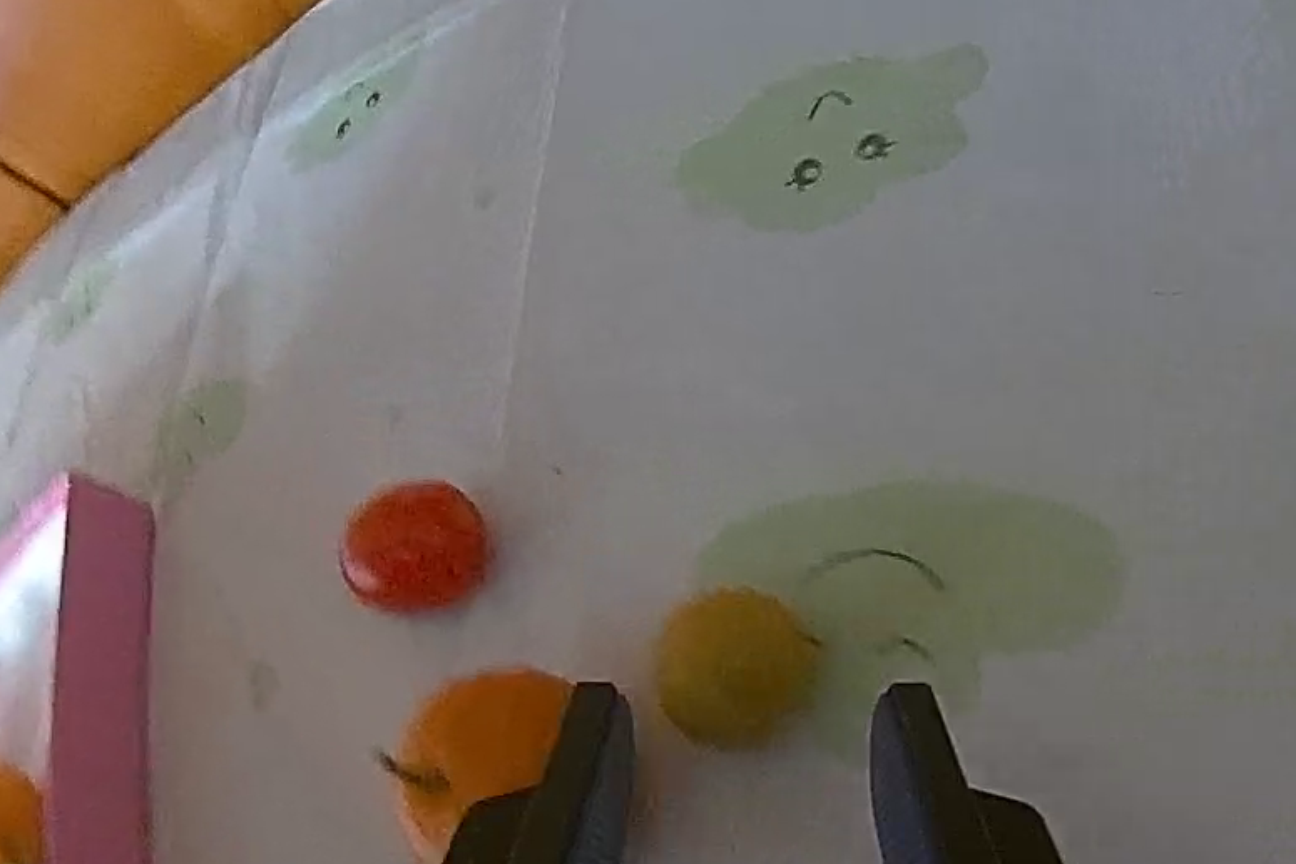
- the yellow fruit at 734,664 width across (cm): 2.4
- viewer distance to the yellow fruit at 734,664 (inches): 5.8
